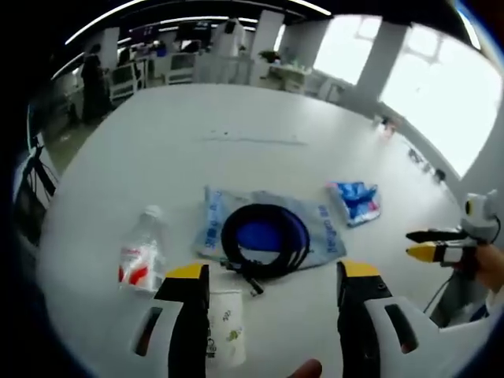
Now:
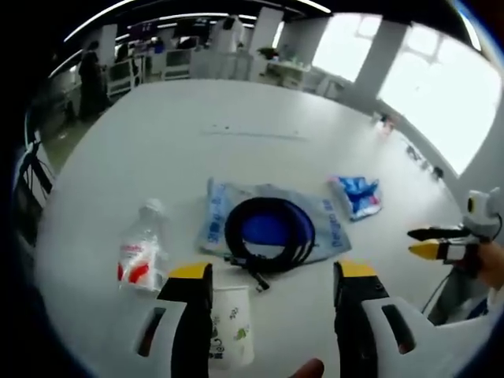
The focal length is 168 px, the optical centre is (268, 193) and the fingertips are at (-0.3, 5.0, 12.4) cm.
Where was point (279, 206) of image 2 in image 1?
[275, 213]
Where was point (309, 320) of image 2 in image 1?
[303, 324]
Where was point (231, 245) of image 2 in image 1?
[227, 250]
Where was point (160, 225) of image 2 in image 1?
[159, 231]
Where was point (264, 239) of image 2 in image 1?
[260, 245]
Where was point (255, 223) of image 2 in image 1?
[250, 229]
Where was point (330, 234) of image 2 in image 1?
[325, 240]
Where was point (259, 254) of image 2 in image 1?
[254, 260]
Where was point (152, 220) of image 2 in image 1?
[151, 225]
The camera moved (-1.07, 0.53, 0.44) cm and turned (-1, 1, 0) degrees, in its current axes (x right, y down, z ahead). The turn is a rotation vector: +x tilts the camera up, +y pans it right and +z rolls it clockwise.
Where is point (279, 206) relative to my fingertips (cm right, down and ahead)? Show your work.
In image 1: (275, 213)
Lens distortion: small
With the camera's turn undone = (275, 213) rotated by (1, -1, 0) degrees = (272, 210)
Shift in x = 272 - 279 = -7 px, too small to triangulate
Estimated depth: about 24.4 cm
Right of the camera = (x - centre x) * depth / focal length = (279 - 268) * 24.4 / 168 = 1.6 cm
Down from the camera = (y - centre y) * depth / focal length = (206 - 193) * 24.4 / 168 = 1.9 cm
Offset = (right, down, depth) - fingertips = (1.6, 1.9, 24.4) - (-0.3, 5.0, 12.4) = (1.9, -3.1, 12.0) cm
Would closing now pinch that exact spot? no
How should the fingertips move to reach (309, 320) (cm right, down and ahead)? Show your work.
In image 1: (303, 324)
Lens distortion: too large to triangulate
Estimated depth: about 16.6 cm
Right of the camera: about 5.3 cm
Down from the camera: about 16.3 cm
Offset = (right, down, depth) - fingertips = (5.3, 16.3, 16.6) - (-0.3, 5.0, 12.4) = (5.6, 11.3, 4.2) cm
Would closing now pinch that exact spot? no
